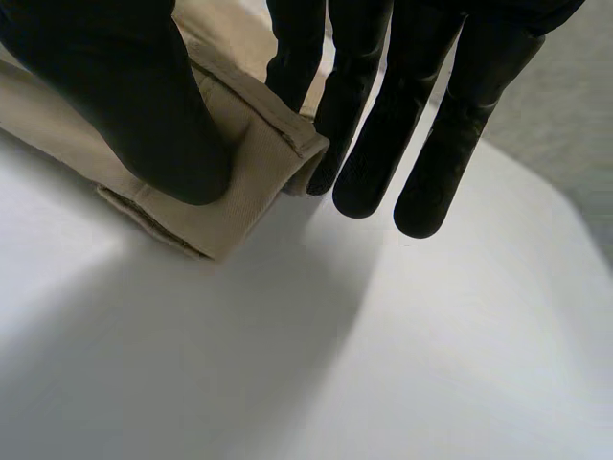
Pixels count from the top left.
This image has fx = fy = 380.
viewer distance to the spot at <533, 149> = 0.621 meters
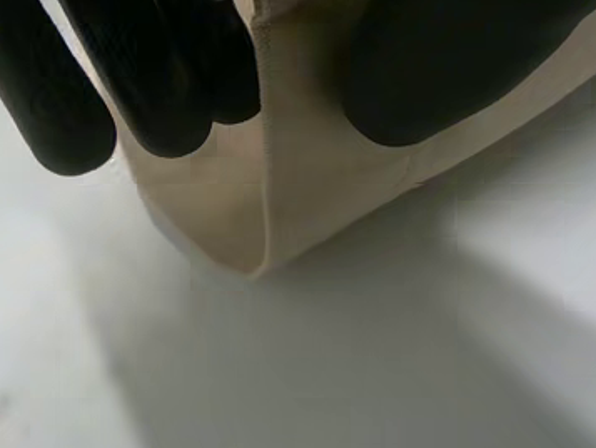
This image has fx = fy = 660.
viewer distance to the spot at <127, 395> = 0.171 meters
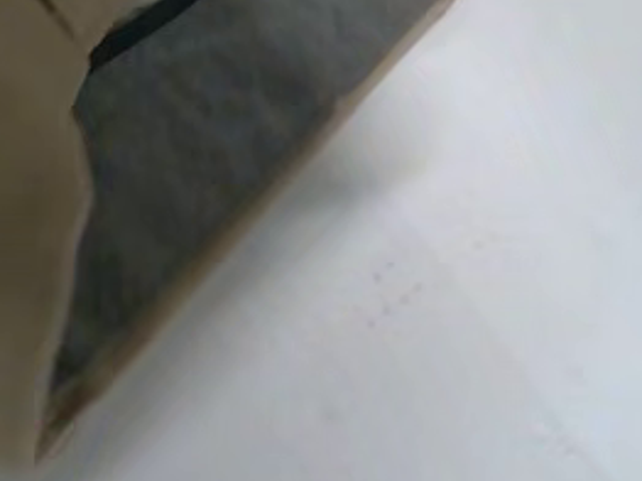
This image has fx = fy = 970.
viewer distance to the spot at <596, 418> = 0.230 meters
